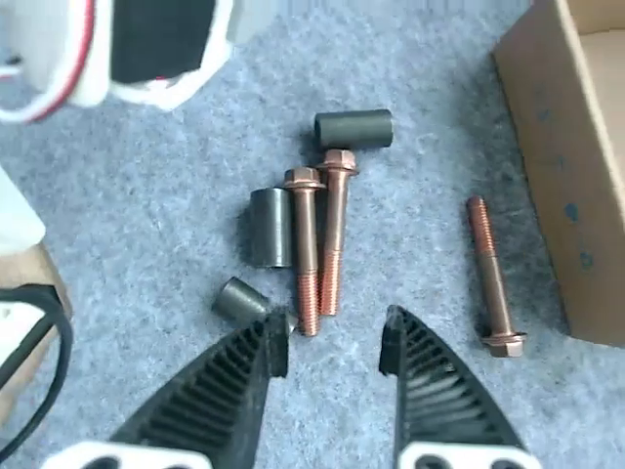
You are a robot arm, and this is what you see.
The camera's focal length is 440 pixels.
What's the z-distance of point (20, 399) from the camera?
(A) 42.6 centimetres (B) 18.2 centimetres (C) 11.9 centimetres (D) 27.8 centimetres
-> (B) 18.2 centimetres
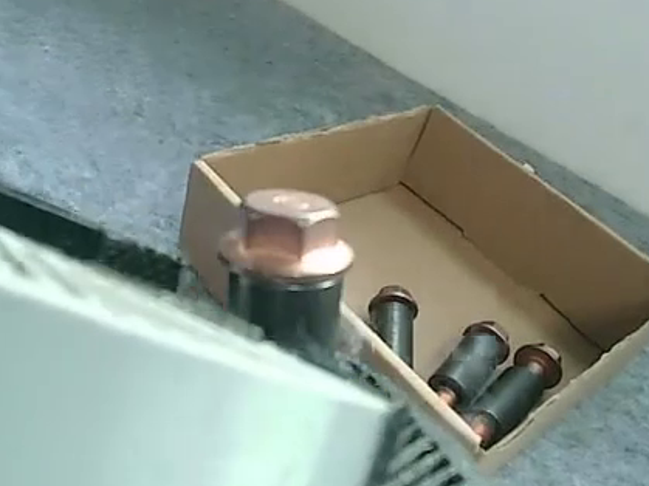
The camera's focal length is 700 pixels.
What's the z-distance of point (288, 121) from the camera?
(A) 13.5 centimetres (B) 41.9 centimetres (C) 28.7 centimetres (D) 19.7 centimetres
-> (B) 41.9 centimetres
